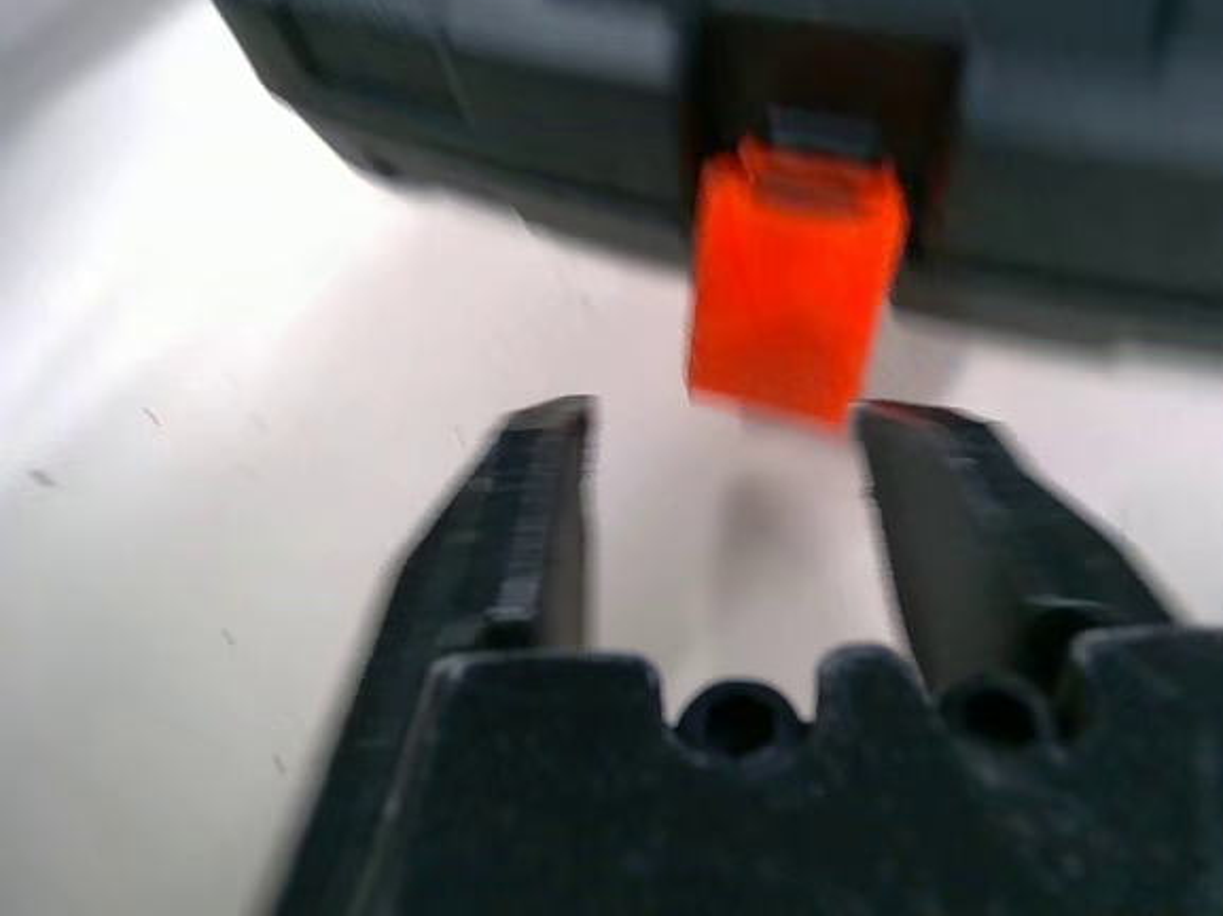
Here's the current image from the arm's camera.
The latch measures 2.7 centimetres across.
